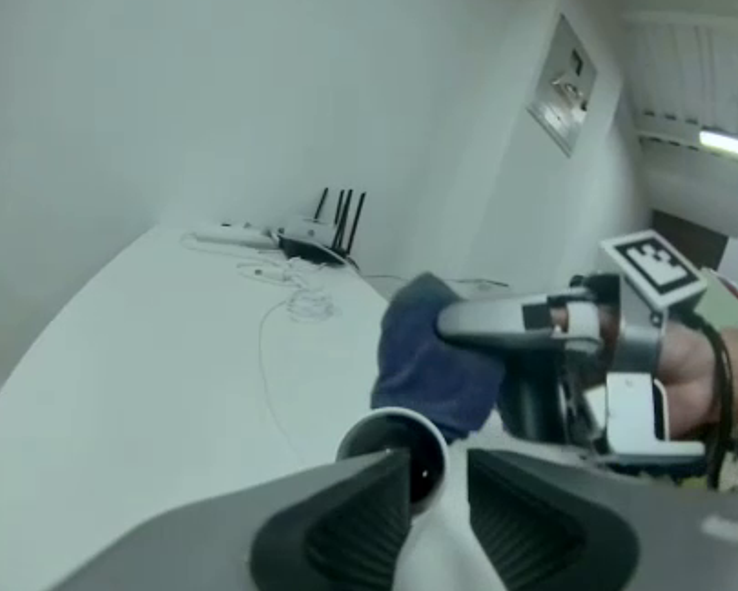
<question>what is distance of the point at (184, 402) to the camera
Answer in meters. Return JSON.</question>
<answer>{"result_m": 0.241}</answer>
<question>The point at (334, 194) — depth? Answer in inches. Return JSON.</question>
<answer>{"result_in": 38.4}</answer>
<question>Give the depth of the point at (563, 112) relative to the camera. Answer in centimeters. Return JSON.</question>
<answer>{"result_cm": 96.5}</answer>
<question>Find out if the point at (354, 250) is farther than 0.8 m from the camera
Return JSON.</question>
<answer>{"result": true}</answer>
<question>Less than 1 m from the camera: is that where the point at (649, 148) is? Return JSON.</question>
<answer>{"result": false}</answer>
